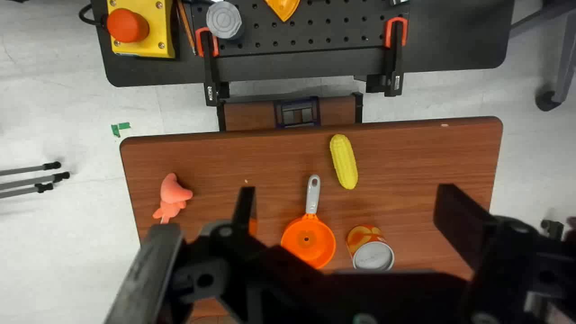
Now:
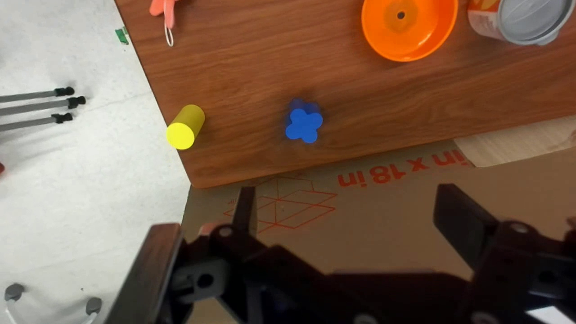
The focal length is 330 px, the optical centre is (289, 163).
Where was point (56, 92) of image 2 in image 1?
[44, 167]
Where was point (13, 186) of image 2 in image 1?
out of view
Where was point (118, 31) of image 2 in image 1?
[113, 126]
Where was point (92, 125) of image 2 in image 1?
[70, 196]
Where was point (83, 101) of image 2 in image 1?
[67, 176]
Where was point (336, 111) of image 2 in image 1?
hidden
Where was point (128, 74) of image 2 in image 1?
[114, 160]
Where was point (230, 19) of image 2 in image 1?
[203, 224]
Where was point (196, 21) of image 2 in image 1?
[181, 222]
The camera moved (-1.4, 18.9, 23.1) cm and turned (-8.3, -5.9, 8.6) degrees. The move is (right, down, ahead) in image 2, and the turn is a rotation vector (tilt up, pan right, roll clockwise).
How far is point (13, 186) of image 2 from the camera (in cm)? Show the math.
Same point in image 1: out of view, so can't triangulate
Depth by eye ≈ 130.0 cm
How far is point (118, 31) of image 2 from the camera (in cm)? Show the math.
Same point in image 1: (113, 126)
Lens distortion: small
With the camera's turn undone = (113, 126) rotated by (8.3, 5.9, -8.6) degrees = (144, 104)
Disparity in y = 104 − 31 = 73 px
Pixels from centre = 104 − 163 = -59 px
Depth = (focal length × move down − pixels from centre × move ahead) ÷ disparity = (330 × 18.9 − (-59) × 23.1) ÷ 73 = (6237 − (-1362.9)) ÷ 73 = 7599.9 ÷ 73 = 104.1 cm
